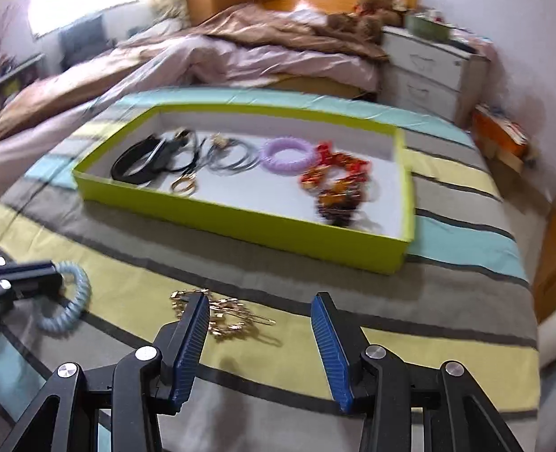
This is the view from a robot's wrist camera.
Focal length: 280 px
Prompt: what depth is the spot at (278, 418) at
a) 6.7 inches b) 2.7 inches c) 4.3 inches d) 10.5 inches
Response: c)

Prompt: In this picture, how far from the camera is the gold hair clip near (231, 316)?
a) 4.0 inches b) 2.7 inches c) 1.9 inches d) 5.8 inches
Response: d)

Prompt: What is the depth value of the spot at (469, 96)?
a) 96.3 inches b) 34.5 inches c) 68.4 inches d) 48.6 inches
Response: b)

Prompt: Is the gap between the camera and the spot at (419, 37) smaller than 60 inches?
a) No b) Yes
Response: b)

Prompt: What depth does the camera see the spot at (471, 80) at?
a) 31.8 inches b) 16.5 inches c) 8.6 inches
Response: a)

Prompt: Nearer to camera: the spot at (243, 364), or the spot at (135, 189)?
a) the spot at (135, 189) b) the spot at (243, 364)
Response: b)

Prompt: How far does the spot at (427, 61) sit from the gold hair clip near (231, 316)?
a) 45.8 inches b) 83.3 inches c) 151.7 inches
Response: a)

